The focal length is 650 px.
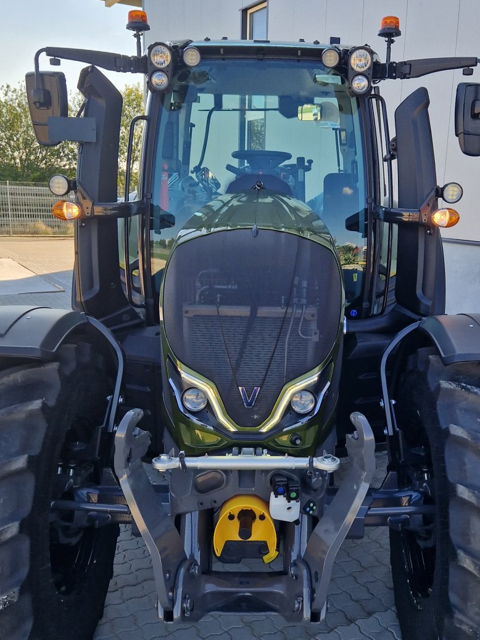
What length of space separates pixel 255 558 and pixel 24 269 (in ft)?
43.0

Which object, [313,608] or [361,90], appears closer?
[313,608]

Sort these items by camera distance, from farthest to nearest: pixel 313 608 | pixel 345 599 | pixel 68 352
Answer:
pixel 345 599 → pixel 68 352 → pixel 313 608

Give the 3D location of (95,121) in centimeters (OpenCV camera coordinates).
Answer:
(-62, -85, 284)

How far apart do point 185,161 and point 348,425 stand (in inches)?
56.3

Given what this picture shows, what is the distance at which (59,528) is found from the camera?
7.39 ft

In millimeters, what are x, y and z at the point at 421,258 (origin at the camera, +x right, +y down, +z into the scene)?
(879, -297, 3099)

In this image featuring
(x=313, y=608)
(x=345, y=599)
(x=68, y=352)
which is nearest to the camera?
(x=313, y=608)

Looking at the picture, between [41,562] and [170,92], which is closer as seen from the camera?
[41,562]

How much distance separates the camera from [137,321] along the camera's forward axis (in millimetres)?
3215

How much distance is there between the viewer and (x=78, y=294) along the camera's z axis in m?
3.04

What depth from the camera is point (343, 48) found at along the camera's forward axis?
2.92m

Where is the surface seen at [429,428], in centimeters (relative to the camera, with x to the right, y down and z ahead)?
(63, 36, 211)

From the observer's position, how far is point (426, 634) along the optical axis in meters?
2.23

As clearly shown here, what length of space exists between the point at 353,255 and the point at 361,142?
0.53 meters

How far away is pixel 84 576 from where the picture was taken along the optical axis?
8.21 ft

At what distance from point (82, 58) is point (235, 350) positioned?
1539 millimetres

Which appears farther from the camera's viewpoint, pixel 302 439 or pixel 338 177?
pixel 338 177

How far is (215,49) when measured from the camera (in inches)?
115

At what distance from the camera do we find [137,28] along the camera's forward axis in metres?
3.19

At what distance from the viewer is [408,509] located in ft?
6.96

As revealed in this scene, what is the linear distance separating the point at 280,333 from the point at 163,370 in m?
0.46

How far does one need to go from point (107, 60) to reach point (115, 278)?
38.3 inches
